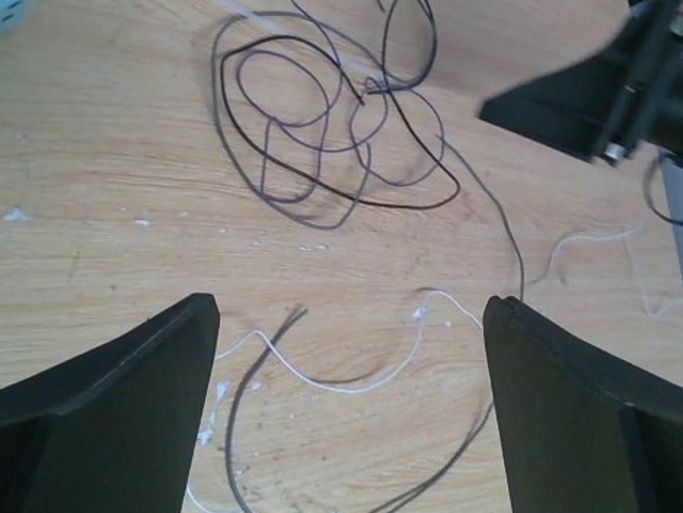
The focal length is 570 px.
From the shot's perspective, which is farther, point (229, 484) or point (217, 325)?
point (229, 484)

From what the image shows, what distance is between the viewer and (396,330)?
453mm

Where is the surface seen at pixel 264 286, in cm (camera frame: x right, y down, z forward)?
(-5.2, 2.0, 38.6)

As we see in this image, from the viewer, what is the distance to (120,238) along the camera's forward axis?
333mm

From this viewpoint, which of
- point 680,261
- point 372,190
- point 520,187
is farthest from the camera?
point 680,261

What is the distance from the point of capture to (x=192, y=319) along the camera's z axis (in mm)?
128

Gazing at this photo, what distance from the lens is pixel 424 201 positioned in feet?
1.635

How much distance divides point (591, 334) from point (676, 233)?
14.52 inches

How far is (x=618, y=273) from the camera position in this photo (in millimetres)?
687

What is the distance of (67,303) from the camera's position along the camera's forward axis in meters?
0.310

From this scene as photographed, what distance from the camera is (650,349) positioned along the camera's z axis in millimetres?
704

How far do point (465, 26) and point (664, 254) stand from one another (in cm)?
43.7

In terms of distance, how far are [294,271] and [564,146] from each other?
19.6cm

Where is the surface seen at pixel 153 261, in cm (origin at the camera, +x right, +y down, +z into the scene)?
(-11.3, 0.3, 34.3)

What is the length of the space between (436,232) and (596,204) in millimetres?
293

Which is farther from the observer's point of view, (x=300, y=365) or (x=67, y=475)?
(x=300, y=365)

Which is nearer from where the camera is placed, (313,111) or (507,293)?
(313,111)

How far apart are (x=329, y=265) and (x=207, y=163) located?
0.377ft

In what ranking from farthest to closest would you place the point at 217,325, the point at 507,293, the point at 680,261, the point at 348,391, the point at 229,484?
the point at 680,261 > the point at 507,293 > the point at 348,391 > the point at 229,484 > the point at 217,325

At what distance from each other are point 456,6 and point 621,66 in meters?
0.290

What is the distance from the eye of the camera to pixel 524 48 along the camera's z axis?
64.6 cm

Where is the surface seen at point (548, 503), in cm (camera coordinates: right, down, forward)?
(3.6, 4.3, 9.8)

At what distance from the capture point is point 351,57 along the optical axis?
474 mm
